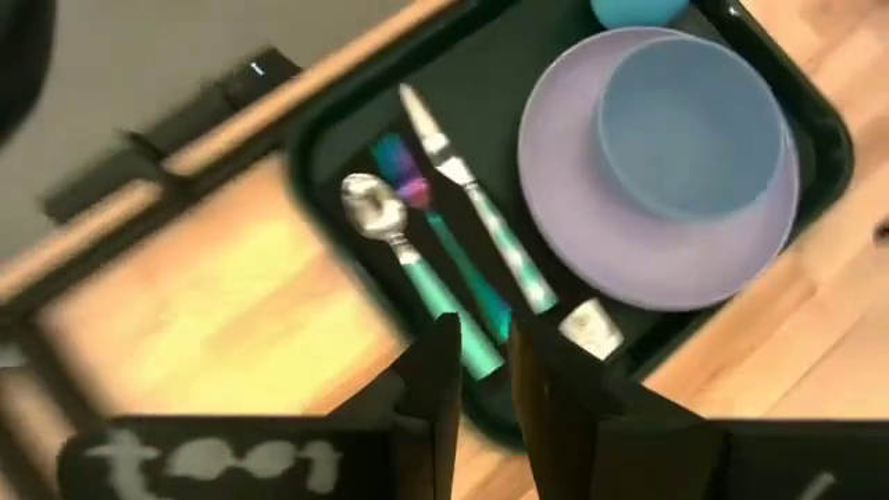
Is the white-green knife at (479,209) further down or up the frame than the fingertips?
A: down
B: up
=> B: up
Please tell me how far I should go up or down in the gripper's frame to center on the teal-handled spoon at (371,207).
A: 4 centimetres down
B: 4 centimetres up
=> A: 4 centimetres down
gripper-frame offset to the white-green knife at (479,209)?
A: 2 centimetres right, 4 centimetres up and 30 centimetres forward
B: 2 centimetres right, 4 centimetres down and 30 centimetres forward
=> B: 2 centimetres right, 4 centimetres down and 30 centimetres forward
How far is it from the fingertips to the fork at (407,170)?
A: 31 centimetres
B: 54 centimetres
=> A: 31 centimetres
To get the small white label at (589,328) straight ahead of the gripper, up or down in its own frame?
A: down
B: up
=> A: down
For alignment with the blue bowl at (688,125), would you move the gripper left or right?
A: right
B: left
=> A: right
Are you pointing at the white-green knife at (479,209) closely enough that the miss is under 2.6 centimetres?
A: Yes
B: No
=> B: No
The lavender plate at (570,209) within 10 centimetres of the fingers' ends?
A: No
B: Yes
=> A: No
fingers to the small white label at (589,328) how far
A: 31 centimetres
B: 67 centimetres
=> A: 31 centimetres
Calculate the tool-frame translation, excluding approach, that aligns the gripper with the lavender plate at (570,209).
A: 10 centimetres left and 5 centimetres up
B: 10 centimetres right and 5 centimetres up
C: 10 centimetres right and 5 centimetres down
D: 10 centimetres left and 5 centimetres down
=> C: 10 centimetres right and 5 centimetres down
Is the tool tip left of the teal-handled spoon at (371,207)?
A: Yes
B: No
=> B: No
